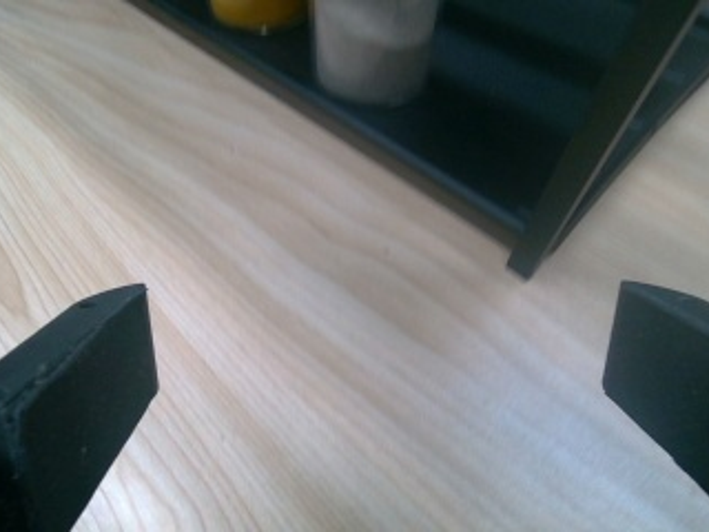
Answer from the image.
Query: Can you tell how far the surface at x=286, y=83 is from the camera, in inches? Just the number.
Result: 9.7
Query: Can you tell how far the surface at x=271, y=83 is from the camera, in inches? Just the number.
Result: 9.9
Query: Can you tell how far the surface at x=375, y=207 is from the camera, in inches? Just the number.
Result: 8.5
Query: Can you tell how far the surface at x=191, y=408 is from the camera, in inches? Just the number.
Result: 6.4
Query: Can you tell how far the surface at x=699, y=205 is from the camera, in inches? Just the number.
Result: 8.8
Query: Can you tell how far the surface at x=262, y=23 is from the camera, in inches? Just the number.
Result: 10.6
